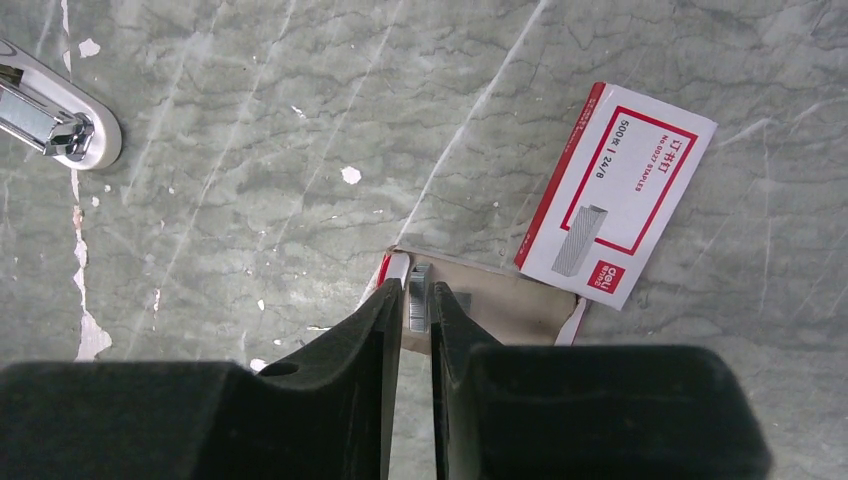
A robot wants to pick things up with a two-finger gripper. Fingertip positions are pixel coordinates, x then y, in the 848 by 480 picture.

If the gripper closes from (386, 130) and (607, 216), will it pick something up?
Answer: No

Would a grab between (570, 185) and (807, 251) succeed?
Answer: No

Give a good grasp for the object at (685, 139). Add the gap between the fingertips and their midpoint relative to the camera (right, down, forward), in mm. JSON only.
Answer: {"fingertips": [[516, 173], [682, 238]], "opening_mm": 63, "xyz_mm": [59, -11, 152]}

